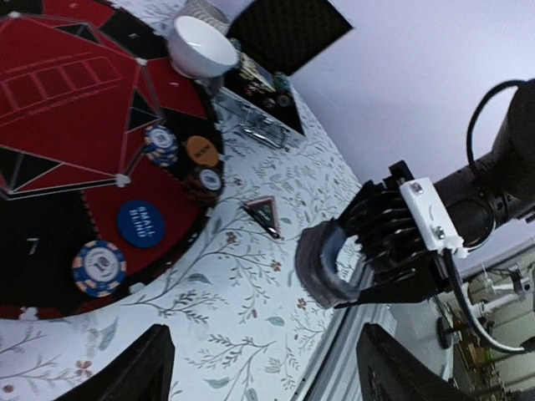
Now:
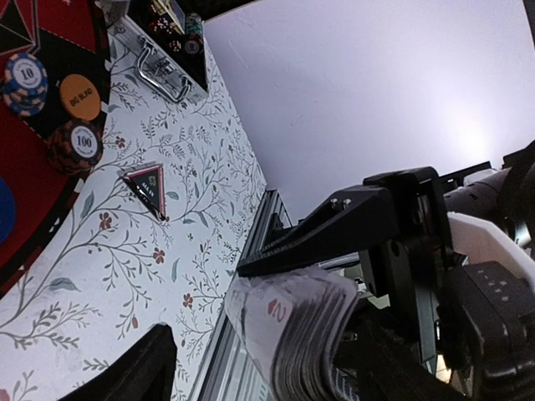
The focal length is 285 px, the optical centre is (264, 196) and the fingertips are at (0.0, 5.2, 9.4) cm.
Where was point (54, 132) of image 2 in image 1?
[187, 175]
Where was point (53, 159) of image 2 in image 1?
[188, 193]
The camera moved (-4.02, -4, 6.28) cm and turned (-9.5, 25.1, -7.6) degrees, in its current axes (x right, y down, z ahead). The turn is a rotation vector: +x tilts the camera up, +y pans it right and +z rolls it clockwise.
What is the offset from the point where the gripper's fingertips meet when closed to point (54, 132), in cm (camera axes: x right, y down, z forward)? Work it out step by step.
Same point in image 1: (187, 175)
Lens distortion: too large to triangulate
Estimated depth ≈ 17.0 cm
Right of the camera ≈ -15.7 cm
Down from the camera ≈ -4.8 cm
From the fingertips = (right, down, depth) - fingertips = (-15.7, -4.8, 17.0) - (0.0, 5.2, 9.4) = (-15.7, -10.0, 7.6) cm
Between the fingers? no
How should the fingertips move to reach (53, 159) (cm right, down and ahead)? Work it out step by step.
Same point in image 1: (188, 193)
Lens distortion: too large to triangulate
Estimated depth ≈ 17.0 cm
Right of the camera ≈ -15.7 cm
Down from the camera ≈ -2.8 cm
From the fingertips = (right, down, depth) - fingertips = (-15.7, -2.8, 17.0) - (0.0, 5.2, 9.4) = (-15.7, -8.0, 7.6) cm
Between the fingers? no
